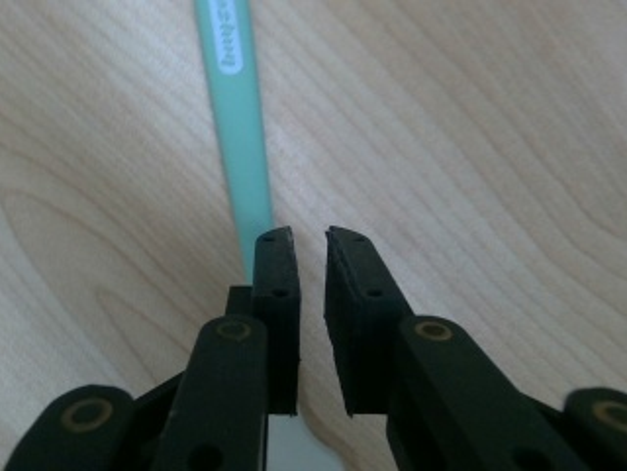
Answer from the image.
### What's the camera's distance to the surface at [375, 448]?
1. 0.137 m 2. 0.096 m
1

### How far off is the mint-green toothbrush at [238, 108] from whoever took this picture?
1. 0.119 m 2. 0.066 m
1

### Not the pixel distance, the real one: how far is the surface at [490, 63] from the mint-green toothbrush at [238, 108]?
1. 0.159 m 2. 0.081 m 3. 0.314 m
2

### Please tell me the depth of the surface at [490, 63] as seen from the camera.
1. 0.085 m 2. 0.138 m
2

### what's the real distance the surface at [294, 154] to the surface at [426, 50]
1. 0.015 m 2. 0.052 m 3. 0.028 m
2

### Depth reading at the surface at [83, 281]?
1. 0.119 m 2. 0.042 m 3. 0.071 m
1

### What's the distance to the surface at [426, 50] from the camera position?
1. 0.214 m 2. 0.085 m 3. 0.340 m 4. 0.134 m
4

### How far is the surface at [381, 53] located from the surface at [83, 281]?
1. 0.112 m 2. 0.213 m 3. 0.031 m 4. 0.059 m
1

